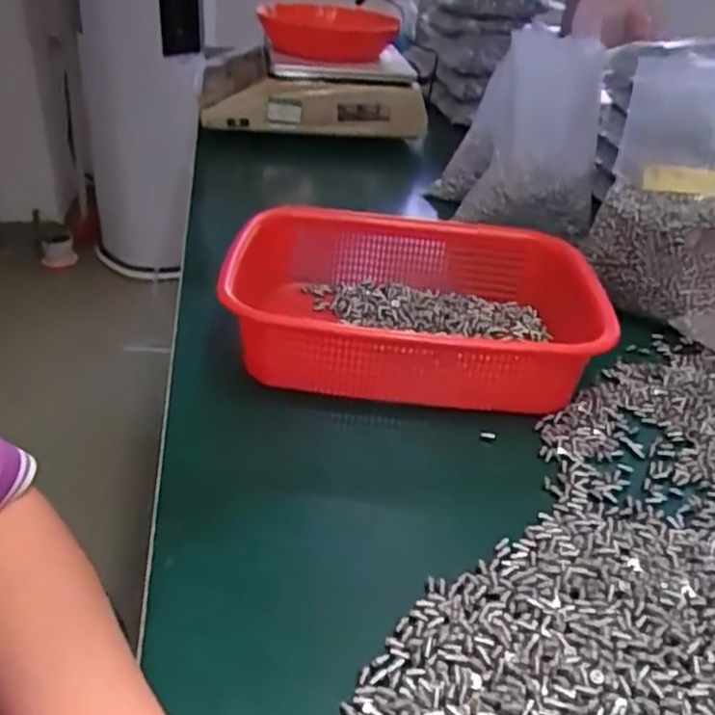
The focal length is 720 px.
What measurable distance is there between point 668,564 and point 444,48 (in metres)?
0.912

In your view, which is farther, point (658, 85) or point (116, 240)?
point (116, 240)

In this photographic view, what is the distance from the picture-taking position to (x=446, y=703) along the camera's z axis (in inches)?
12.75

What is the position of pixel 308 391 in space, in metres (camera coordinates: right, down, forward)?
(-0.035, 0.025, 0.522)

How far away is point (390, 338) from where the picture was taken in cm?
46.9

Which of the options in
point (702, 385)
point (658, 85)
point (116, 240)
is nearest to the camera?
point (702, 385)

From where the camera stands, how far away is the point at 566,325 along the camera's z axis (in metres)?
0.605

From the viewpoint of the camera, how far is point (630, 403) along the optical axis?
0.548 m

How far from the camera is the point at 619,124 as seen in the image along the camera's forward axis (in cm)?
84.1

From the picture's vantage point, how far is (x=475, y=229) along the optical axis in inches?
24.50

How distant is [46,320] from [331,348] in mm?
1848

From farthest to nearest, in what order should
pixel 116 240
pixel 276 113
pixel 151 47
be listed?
pixel 116 240 > pixel 151 47 > pixel 276 113

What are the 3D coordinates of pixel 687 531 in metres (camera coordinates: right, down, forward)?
(0.201, 0.106, 0.437)

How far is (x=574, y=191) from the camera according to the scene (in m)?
0.708

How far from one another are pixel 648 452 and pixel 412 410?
166mm

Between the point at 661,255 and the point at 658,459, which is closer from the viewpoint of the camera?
the point at 658,459

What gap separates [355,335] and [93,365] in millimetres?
1732

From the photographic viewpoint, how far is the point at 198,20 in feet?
5.842

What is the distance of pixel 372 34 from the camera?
3.185ft

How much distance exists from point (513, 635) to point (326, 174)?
81.8 centimetres

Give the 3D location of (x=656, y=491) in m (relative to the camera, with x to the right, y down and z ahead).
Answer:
(0.195, 0.088, 0.468)

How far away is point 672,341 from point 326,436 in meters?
0.324

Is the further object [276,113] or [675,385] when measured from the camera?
[276,113]
